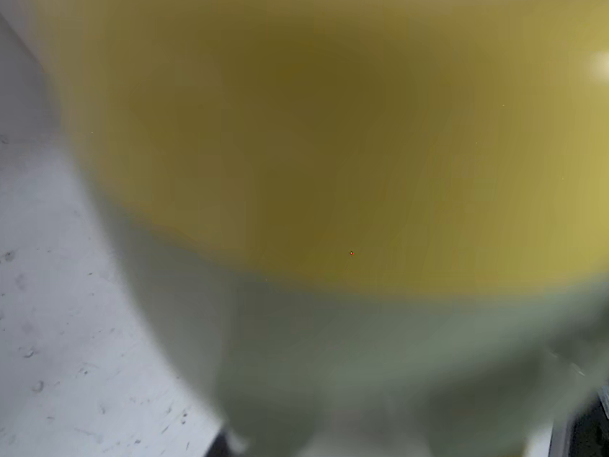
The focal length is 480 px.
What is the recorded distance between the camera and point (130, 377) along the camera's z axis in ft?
0.72

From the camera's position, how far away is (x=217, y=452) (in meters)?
0.09

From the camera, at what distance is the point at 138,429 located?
0.709ft

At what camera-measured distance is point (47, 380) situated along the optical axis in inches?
8.05

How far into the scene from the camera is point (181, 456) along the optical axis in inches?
8.73

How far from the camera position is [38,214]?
222mm

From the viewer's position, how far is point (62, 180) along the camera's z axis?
0.762 ft

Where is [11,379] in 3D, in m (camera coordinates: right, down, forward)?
(-0.103, 0.048, 0.199)

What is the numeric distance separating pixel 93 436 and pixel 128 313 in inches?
1.74

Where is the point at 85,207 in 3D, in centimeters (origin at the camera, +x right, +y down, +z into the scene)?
(-9.8, -1.1, 23.4)

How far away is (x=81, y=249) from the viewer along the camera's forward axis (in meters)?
0.23

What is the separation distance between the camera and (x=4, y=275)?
8.18 inches

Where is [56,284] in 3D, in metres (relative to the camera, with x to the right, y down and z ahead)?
(-0.099, 0.019, 0.217)

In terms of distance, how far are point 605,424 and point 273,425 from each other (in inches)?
16.71
